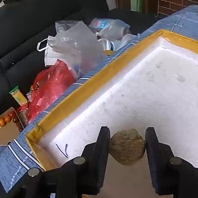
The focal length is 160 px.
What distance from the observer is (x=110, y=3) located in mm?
1300

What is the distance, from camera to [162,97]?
0.219m

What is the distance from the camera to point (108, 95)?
0.234 metres

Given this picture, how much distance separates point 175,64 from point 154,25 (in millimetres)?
189

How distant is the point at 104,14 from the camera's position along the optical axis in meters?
1.043

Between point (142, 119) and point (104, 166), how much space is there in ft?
0.415

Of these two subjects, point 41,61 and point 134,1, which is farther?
point 134,1

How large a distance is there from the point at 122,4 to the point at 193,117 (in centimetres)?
131.9

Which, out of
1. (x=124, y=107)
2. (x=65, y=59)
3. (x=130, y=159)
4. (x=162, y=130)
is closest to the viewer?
(x=130, y=159)

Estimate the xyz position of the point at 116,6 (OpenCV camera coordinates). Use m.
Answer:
(0.138, -0.906, 1.337)

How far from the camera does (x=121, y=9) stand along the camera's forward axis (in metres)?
1.081

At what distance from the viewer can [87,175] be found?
0.076 metres

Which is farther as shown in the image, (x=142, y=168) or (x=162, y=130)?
(x=162, y=130)

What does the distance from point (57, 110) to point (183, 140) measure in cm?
15.9

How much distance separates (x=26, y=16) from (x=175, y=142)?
2.886ft

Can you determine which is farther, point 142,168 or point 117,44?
point 117,44

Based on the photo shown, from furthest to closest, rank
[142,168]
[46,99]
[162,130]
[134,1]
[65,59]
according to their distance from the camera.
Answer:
[134,1] > [65,59] > [46,99] > [162,130] > [142,168]

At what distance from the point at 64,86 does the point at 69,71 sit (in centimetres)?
7.0

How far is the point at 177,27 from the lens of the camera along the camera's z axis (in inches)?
14.31

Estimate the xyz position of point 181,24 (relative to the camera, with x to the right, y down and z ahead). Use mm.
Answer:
(235, -219, 373)

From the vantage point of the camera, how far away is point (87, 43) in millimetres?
569

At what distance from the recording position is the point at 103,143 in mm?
100

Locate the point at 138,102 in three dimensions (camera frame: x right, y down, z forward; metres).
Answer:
(0.057, 0.005, 0.219)
